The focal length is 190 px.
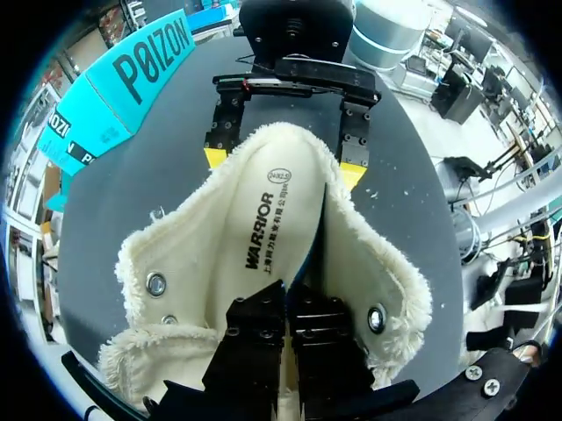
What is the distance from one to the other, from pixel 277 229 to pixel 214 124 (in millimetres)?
94

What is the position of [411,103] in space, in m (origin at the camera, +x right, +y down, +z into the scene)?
(1.195, -1.060, 1.222)

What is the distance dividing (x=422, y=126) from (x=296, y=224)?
1.73 m

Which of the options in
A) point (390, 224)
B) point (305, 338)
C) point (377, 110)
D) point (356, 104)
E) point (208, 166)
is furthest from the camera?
point (377, 110)

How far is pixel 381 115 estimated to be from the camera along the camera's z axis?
0.613ft

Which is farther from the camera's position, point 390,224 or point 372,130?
point 372,130

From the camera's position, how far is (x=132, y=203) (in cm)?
16.2

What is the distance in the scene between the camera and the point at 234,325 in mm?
69

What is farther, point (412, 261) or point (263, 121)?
point (263, 121)

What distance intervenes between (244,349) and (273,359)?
12 millimetres

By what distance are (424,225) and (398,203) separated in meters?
0.04

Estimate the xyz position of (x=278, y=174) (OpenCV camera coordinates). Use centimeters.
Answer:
(-0.4, -2.4, 10.9)

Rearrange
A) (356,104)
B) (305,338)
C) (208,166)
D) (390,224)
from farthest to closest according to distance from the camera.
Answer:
(208,166) > (390,224) > (356,104) > (305,338)

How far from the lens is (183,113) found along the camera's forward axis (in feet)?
0.67

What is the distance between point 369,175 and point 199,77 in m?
0.32

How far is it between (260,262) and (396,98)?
0.29 metres

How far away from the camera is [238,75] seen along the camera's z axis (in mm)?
115

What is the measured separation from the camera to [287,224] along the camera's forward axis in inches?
4.13

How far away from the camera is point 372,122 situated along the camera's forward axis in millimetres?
182

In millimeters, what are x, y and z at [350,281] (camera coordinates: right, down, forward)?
(29, 30, 76)

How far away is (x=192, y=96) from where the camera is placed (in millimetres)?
215

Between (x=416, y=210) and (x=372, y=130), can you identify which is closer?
(x=416, y=210)

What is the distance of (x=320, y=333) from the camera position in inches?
2.59
